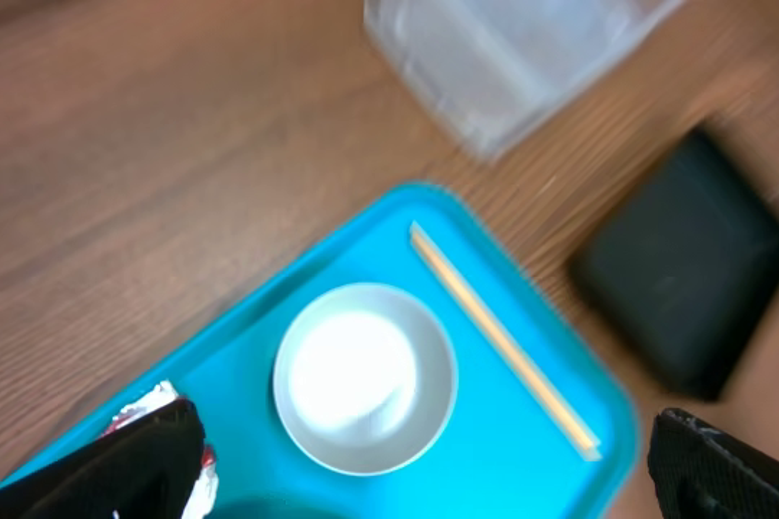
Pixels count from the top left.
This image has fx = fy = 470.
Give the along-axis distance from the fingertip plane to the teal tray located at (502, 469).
18.8 centimeters

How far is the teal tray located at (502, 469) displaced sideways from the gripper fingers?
5.9 centimeters right

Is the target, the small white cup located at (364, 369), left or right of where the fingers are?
Left

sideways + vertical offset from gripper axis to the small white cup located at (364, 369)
4.7 centimeters left; 15.0 centimeters down

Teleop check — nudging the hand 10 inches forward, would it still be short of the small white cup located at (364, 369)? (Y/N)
N

